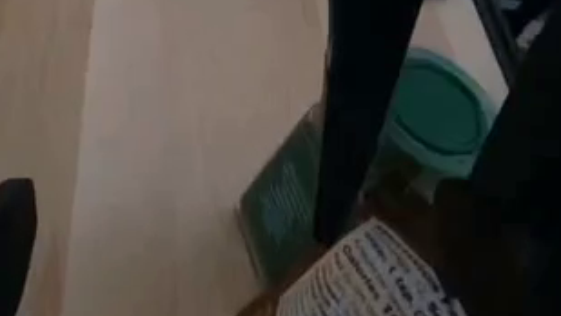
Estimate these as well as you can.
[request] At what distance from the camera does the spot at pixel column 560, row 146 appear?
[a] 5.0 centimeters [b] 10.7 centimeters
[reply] [b]
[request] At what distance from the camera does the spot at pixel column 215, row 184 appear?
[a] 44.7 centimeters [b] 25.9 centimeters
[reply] [b]
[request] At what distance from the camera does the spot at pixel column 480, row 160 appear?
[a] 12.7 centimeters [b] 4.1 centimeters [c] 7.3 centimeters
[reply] [a]
